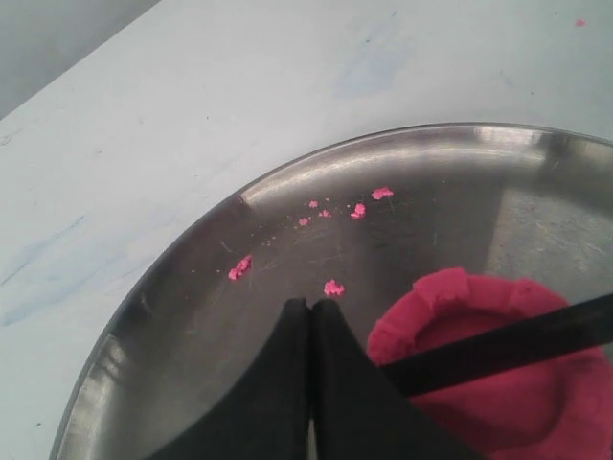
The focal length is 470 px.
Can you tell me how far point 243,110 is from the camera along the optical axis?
1.048 feet

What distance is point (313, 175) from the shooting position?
9.45 inches

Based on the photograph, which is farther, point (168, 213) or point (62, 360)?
point (168, 213)

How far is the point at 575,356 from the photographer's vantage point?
4.75 inches

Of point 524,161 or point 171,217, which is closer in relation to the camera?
point 524,161

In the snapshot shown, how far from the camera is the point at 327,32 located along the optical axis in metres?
0.36

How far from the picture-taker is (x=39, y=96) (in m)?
0.41

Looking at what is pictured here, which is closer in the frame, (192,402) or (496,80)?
(192,402)

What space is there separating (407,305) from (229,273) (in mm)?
103

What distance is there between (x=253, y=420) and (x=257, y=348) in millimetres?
129

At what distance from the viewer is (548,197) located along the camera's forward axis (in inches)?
8.00

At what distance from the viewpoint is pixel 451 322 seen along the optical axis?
13.8cm

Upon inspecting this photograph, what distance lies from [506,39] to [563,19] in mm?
39

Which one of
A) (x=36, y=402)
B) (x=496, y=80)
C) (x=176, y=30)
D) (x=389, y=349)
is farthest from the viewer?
(x=176, y=30)

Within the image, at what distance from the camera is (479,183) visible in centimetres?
21.8

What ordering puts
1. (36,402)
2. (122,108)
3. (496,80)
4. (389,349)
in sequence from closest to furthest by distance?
(389,349)
(36,402)
(496,80)
(122,108)

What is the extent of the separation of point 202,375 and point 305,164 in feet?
0.37

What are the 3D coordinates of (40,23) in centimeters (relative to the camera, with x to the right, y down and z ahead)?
(-25.8, -18.1, 46.5)

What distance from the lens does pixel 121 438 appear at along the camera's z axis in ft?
0.58

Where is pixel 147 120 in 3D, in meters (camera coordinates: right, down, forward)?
(-0.113, -0.064, 0.342)

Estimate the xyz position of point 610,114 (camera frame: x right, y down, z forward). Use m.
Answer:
(0.151, -0.047, 0.236)

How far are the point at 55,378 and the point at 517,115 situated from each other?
259 millimetres

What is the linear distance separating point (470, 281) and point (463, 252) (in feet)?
0.20
